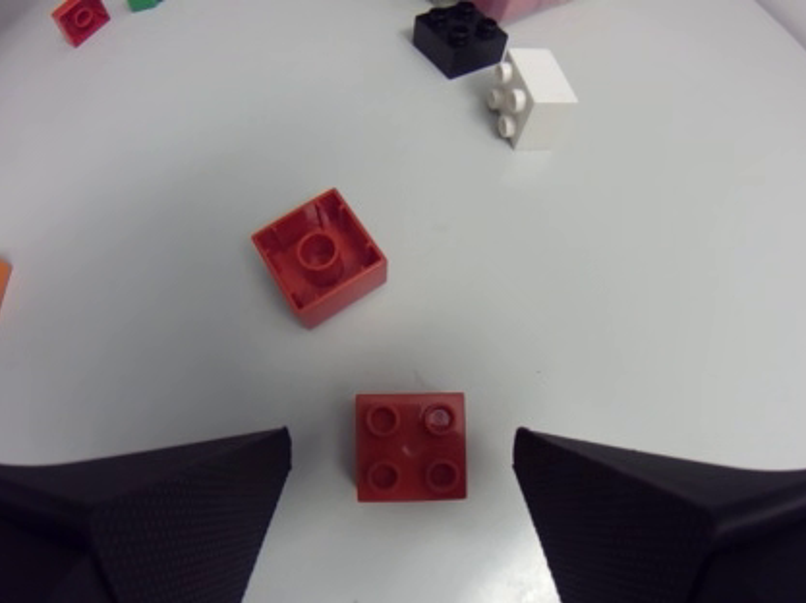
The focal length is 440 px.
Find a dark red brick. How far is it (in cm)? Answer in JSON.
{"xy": [408, 449], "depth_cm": 12.1}
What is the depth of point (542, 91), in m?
0.142
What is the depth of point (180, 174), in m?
0.161
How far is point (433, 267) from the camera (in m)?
0.155
